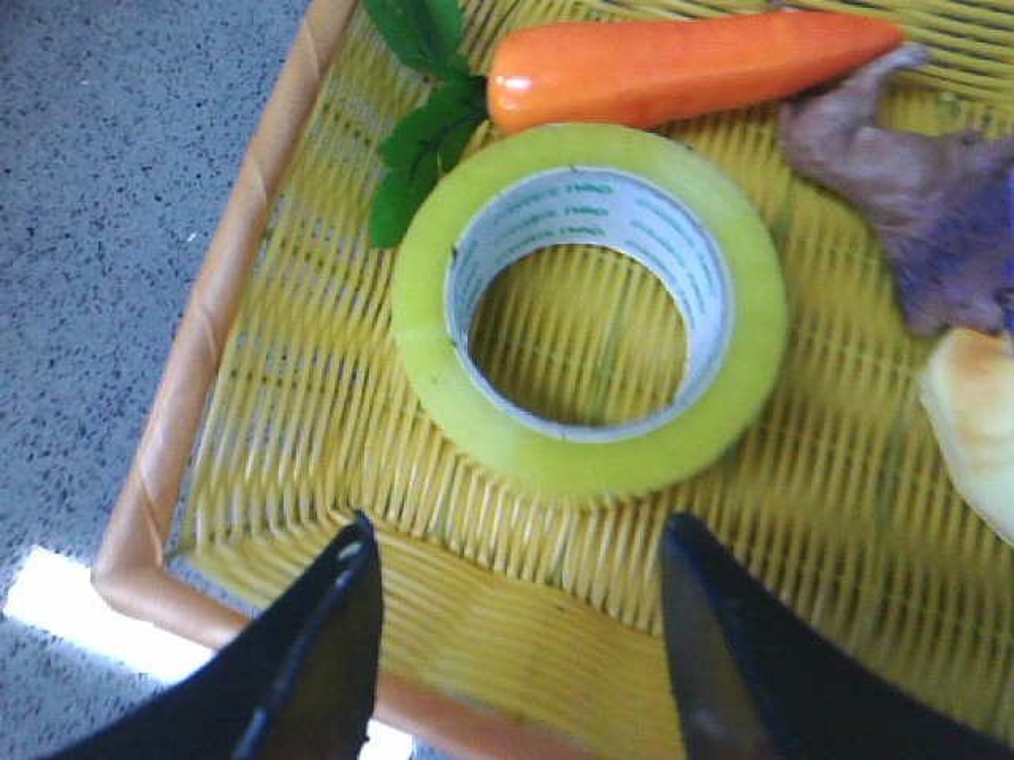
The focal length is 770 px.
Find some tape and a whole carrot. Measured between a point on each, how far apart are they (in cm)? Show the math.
Tape: pixel (590, 309), depth: about 27.6 cm
Whole carrot: pixel (682, 72), depth: about 26.0 cm
Difference in the image plane: about 8.3 cm
Depth difference = 27.6 - 26.0 = 1.6 cm
Distance = sqrt(difference in the image plane^2 + depth difference^2) = sqrt(8.3^2 + 1.6^2) = 8.5 cm
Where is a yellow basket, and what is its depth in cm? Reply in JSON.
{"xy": [208, 333], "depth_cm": 21.4}
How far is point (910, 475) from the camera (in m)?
0.253
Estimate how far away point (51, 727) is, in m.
0.249
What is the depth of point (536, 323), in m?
0.274
